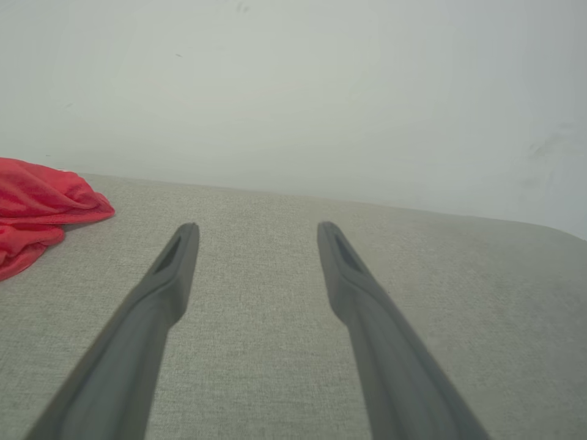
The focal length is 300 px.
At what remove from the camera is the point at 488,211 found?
0.789 m

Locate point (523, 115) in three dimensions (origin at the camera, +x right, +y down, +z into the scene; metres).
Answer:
(0.498, -0.227, 0.662)

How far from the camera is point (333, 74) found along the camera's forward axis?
1.841ft

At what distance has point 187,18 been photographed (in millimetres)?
476

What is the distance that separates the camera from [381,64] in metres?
0.564

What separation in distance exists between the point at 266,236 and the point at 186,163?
1.153 feet

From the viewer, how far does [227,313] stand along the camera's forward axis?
0.818 ft

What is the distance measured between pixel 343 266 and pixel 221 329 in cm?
18.6

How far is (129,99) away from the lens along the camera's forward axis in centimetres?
53.0

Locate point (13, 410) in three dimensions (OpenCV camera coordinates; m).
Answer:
(-0.167, 0.115, 0.160)

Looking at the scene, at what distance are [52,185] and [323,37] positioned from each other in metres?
0.485

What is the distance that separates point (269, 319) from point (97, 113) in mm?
538

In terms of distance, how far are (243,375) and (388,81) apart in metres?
0.575

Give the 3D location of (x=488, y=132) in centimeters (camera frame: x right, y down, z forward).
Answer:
(42.8, -19.2, 67.2)

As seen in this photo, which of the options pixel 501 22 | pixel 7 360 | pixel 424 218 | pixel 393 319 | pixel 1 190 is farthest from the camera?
pixel 501 22

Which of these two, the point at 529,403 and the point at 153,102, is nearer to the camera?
the point at 529,403

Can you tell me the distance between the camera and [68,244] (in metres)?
0.277

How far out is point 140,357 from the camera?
0.205 feet

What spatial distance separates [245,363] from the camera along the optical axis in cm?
21.8

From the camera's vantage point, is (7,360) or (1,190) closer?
(7,360)

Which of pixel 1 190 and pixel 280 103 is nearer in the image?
pixel 1 190

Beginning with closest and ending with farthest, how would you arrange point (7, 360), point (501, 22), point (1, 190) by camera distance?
1. point (7, 360)
2. point (1, 190)
3. point (501, 22)
